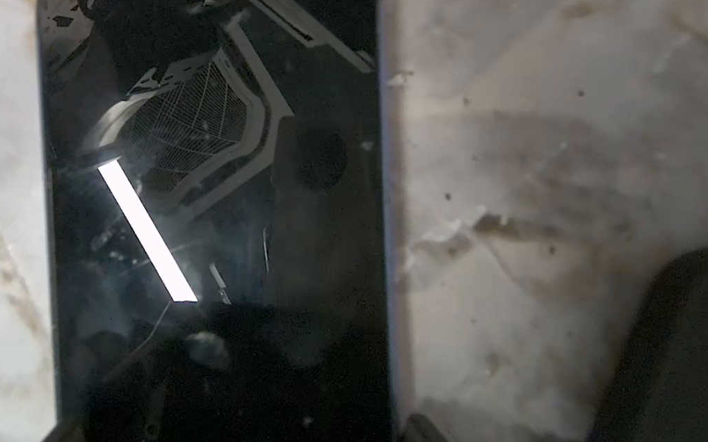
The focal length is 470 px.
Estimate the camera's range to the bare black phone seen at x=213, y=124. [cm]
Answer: I'd estimate 9.4 centimetres.
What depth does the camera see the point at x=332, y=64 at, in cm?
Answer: That's 9.5 centimetres.
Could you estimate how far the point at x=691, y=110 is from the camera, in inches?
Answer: Around 4.2 inches.
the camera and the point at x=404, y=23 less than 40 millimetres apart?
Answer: no
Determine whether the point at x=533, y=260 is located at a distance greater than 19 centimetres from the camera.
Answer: no
